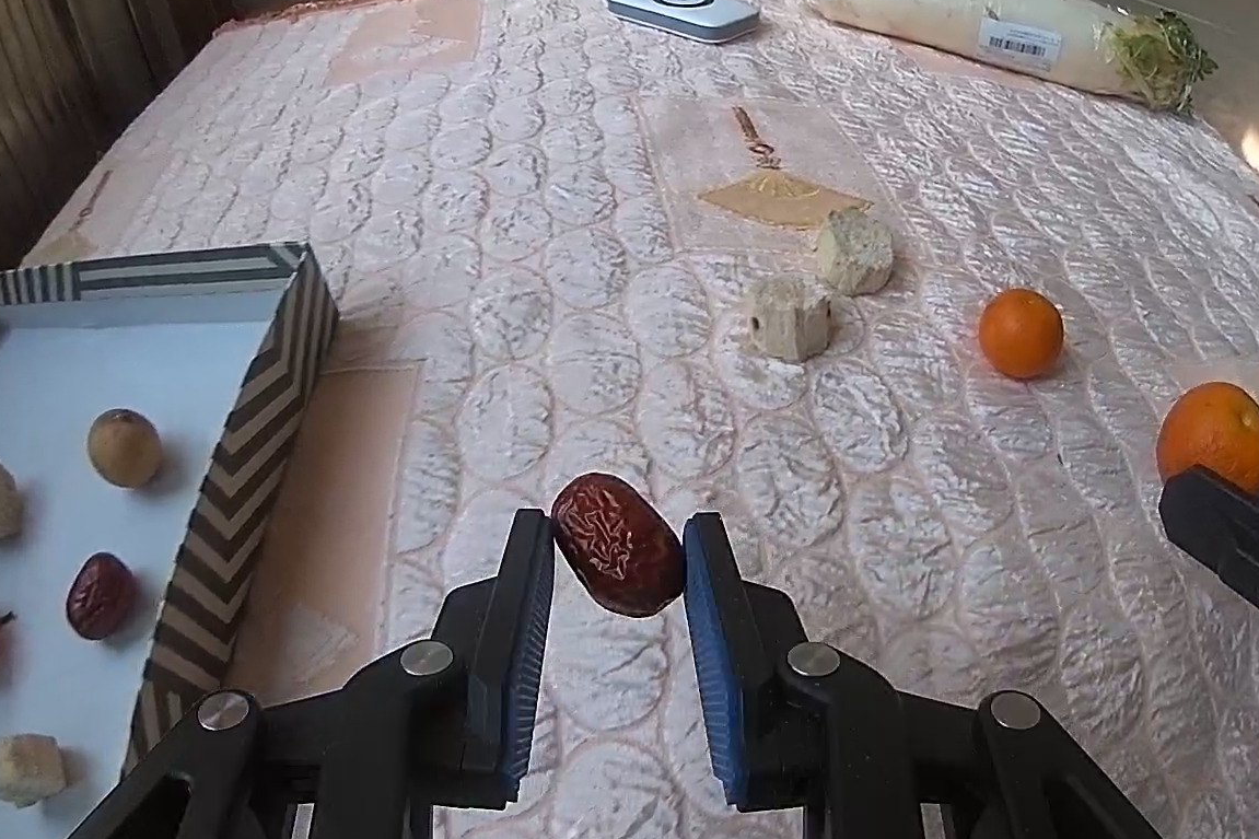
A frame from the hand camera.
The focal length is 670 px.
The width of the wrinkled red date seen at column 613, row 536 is 18 mm.
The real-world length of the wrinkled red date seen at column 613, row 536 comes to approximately 28 mm.
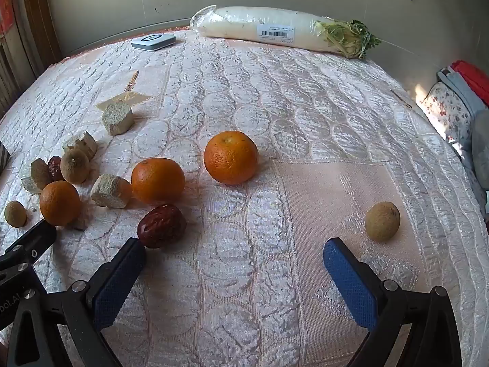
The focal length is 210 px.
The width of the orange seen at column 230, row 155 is 33 mm.
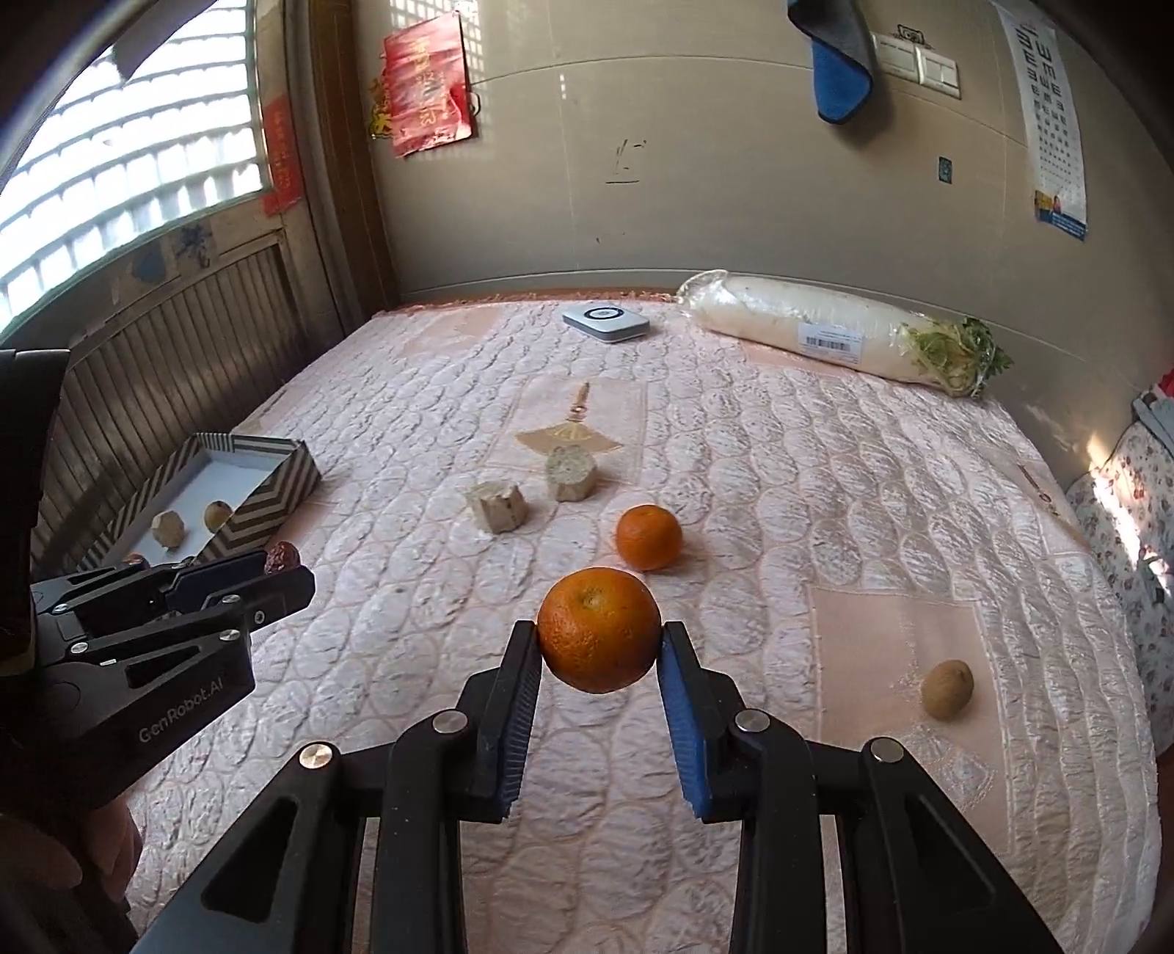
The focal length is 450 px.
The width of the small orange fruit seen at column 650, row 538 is 31 mm.
